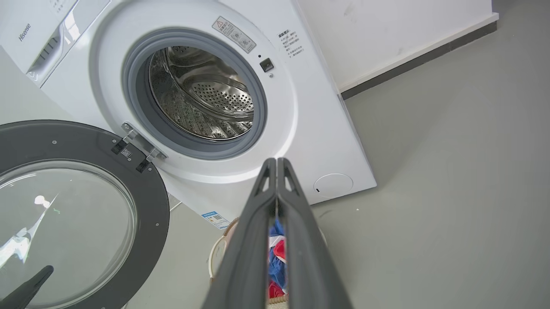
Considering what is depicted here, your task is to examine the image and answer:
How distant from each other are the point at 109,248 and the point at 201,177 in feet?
0.931

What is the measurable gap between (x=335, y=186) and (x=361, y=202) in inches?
4.03

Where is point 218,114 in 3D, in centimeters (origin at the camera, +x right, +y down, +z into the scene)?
(-24.9, -16.9, 96.4)

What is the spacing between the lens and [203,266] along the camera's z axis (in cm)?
81.9

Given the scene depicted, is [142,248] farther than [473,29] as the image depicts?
No

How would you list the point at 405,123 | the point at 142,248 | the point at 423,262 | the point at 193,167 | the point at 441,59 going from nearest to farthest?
the point at 423,262 → the point at 142,248 → the point at 193,167 → the point at 405,123 → the point at 441,59

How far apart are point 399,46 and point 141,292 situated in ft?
5.169

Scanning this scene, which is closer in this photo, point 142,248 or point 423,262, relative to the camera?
point 423,262

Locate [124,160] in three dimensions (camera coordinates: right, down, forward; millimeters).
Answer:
(-383, 23, 538)

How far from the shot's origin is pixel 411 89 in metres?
0.876

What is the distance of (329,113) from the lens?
475mm

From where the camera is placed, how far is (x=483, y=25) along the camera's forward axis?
82.0 cm

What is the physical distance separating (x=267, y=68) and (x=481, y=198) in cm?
58.6

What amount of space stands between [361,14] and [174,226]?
135.4cm

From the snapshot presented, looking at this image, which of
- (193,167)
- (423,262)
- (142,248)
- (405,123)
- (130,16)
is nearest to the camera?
(130,16)

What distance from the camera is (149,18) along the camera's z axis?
39.1cm

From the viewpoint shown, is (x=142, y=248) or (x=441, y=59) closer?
(x=142, y=248)

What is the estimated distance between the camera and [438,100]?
2.491 feet

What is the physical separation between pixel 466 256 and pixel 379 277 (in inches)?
7.36

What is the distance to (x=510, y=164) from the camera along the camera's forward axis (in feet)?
1.622

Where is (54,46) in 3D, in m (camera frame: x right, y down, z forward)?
(-0.470, -0.226, 0.431)

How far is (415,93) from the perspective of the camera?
0.847 metres

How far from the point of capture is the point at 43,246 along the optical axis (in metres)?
0.409
